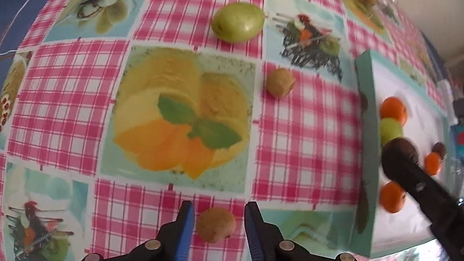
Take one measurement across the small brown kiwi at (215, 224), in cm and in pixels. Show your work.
Actual size ≈ 2.3 cm
Endpoints: (208, 208), (222, 240)
Size in pixels = √((222 - 208)² + (240 - 208)²) = 35 px
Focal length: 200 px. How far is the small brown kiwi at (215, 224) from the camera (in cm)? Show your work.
Depth = focal length · actual size / size in pixels = 200 · 2.3 / 35 = 13.1 cm
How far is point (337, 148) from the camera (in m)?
0.172
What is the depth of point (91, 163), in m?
0.139
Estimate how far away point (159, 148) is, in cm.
14.8
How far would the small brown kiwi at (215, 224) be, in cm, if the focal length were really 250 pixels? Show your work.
Depth = focal length · actual size / size in pixels = 250 · 2.3 / 35 = 16.4 cm
